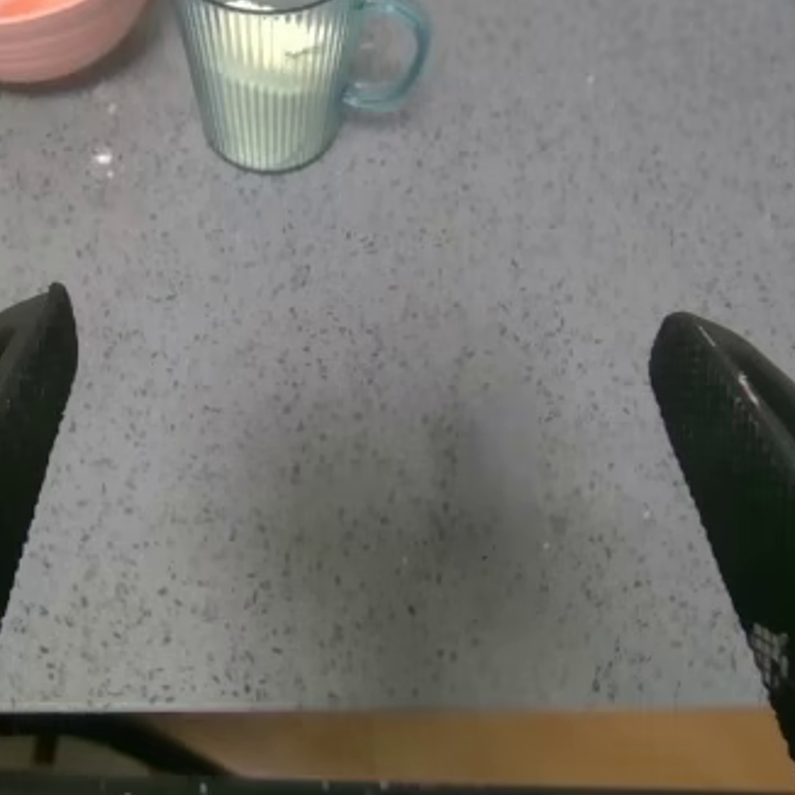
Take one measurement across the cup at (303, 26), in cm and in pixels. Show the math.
Actual size ≈ 9.6 cm
Edge pixels: (188, 54), (411, 1)
Apparent size = √((411 − 188)² + (54 − 1)²) = 229 px
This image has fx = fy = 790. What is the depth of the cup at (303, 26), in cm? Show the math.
Depth = focal length × actual size / apparent size = 790 × 9.6 / 229 = 33.1 cm
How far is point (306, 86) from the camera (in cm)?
34.4
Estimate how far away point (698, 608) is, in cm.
31.5
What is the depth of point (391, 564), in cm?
32.1
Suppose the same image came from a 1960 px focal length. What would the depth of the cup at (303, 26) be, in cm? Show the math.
Depth = focal length × actual size / apparent size = 1960 × 9.6 / 229 = 82.2 cm
